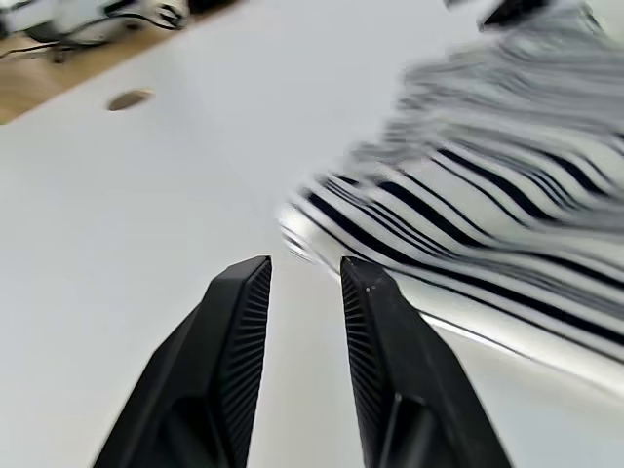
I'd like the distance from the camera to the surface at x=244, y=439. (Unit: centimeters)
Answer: 6.4
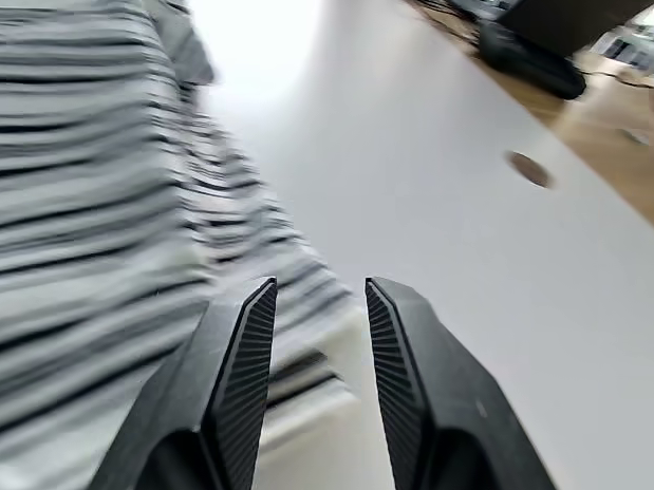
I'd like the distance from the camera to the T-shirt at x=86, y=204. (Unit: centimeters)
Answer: 14.0
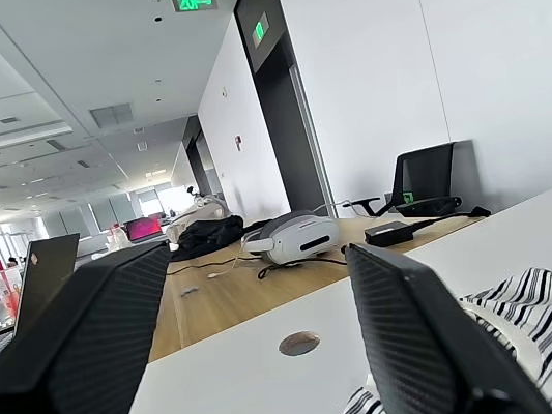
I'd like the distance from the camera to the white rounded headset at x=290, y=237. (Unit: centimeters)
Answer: 71.5
